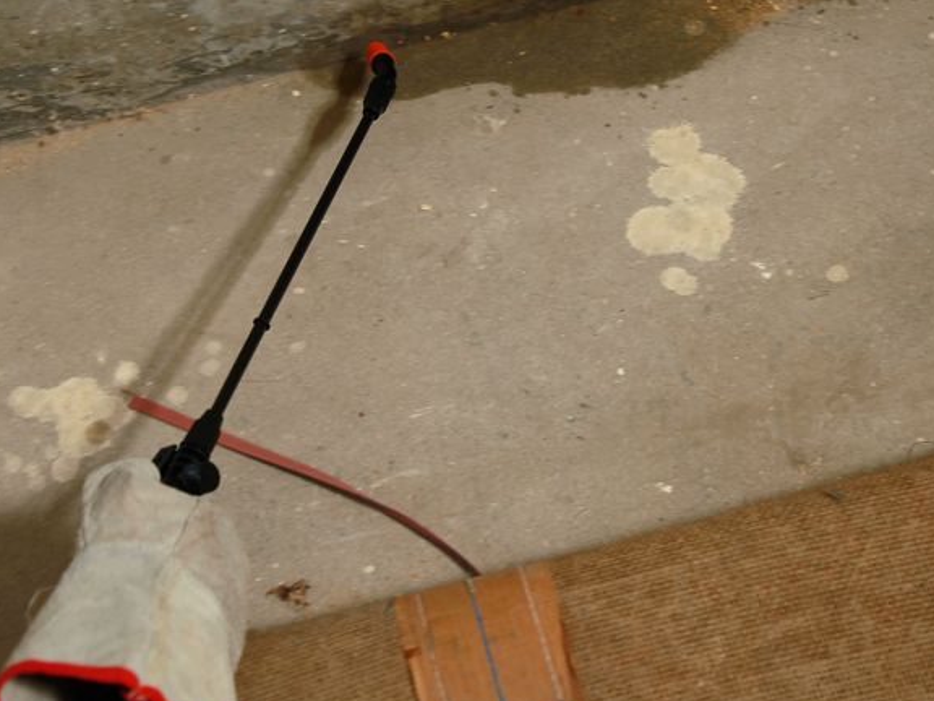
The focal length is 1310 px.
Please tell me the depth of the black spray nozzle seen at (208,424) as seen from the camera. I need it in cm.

113.4cm.

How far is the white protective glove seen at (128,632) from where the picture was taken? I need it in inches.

38.0in.

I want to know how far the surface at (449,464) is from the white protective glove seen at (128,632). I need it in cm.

49.6cm.

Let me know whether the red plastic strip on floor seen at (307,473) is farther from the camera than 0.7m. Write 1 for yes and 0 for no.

1

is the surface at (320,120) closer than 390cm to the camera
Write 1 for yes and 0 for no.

1

